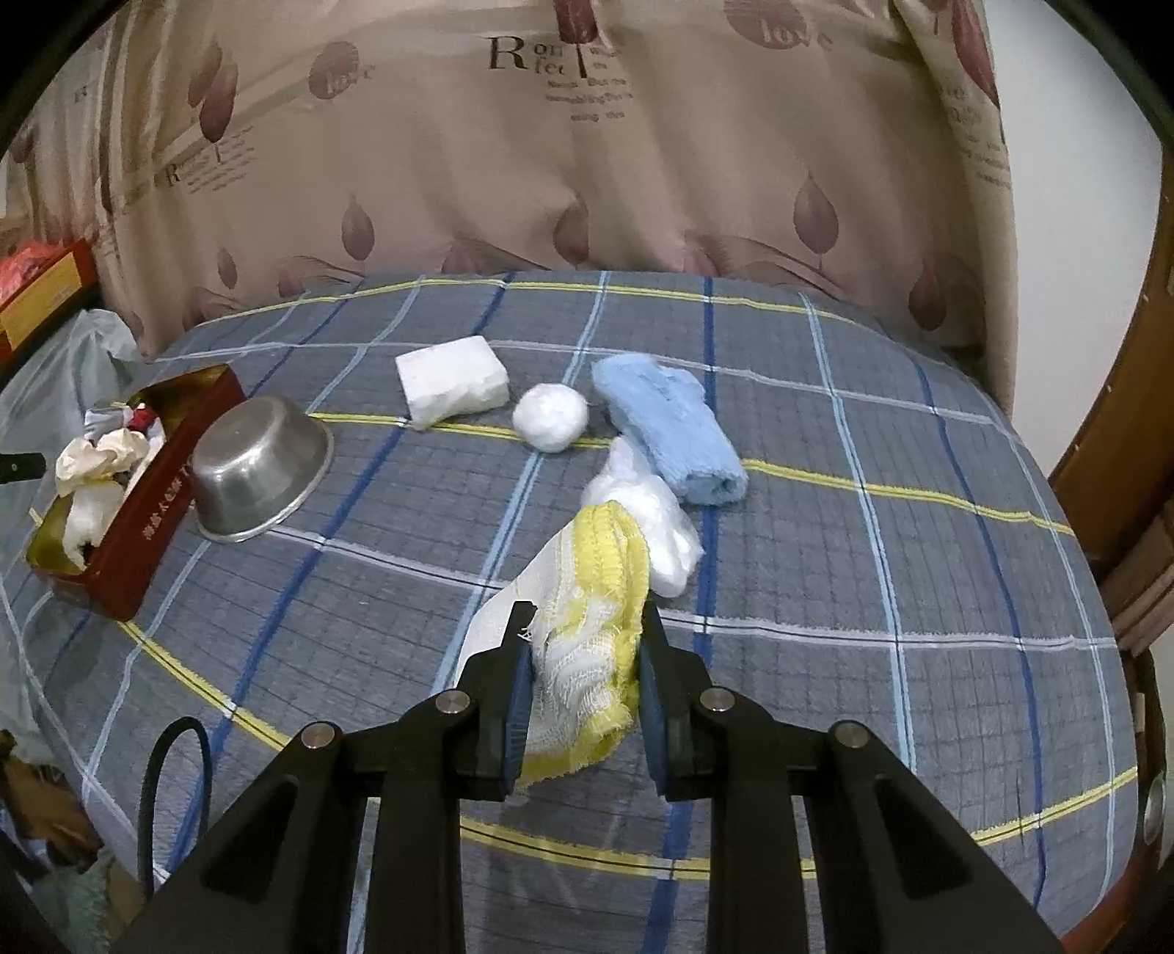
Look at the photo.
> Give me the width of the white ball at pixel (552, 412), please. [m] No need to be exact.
about 0.04 m
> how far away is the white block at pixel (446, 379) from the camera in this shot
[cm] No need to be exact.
about 29 cm
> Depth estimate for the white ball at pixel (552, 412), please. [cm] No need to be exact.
about 26 cm
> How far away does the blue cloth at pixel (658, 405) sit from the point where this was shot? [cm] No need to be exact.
about 25 cm
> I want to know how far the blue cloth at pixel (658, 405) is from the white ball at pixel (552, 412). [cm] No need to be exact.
about 6 cm
